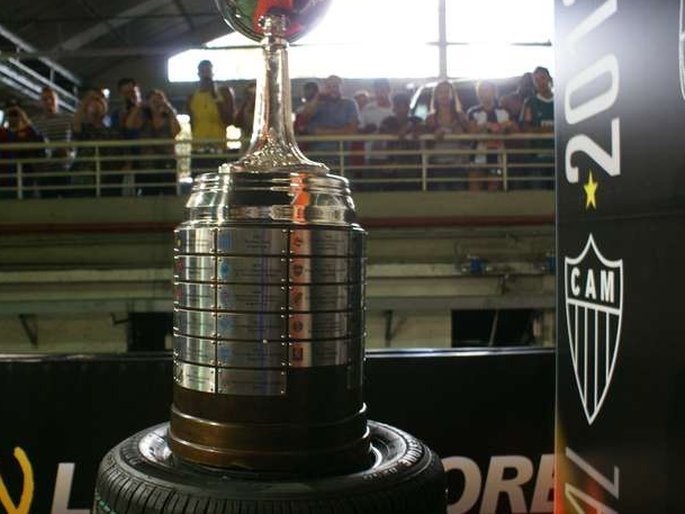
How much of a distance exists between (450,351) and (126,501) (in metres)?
1.53

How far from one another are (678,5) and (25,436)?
2.24 metres

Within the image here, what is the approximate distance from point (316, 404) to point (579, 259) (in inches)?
32.0

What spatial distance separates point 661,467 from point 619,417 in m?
0.16

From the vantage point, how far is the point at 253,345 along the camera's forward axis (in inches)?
41.5

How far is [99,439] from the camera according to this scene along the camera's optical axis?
2285 millimetres

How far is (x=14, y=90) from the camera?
1385cm

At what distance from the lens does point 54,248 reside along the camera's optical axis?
6205 mm

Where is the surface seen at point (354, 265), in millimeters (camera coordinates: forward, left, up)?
(1140, -21, -15)

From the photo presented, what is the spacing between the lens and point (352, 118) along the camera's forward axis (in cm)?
628

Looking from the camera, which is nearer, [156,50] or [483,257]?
[483,257]

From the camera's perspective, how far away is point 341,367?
111cm

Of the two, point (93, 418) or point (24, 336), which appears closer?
point (93, 418)

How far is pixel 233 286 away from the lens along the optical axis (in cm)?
105

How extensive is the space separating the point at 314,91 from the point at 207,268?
18.0 ft

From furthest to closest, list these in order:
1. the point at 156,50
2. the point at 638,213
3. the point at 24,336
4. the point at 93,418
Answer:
the point at 156,50 → the point at 24,336 → the point at 93,418 → the point at 638,213

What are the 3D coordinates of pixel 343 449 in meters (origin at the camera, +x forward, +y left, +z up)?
(1.10, 0.00, -0.31)

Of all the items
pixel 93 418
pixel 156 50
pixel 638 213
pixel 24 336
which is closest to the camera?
pixel 638 213

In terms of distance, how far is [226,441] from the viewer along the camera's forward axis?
1.07 m

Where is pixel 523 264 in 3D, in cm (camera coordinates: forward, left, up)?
(611, -161, -7)

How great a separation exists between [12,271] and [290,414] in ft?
18.9

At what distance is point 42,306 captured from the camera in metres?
5.78
